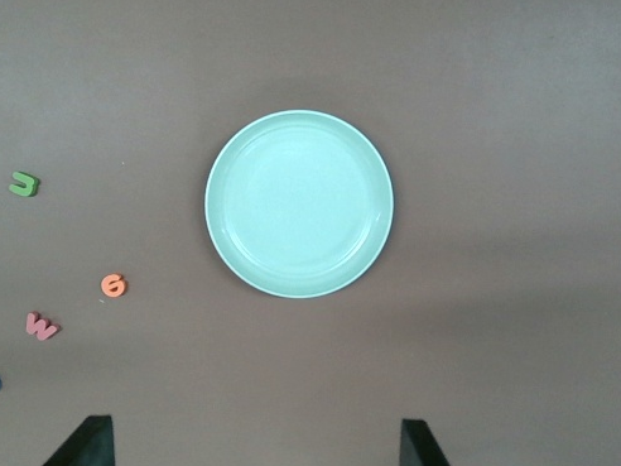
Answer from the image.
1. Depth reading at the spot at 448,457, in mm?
598
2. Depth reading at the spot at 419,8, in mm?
514
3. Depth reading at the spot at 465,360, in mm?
577
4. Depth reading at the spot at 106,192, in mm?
531
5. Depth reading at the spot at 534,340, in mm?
576
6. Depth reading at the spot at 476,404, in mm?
587
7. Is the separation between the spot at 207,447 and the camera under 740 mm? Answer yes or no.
yes
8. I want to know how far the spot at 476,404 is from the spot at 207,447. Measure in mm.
332
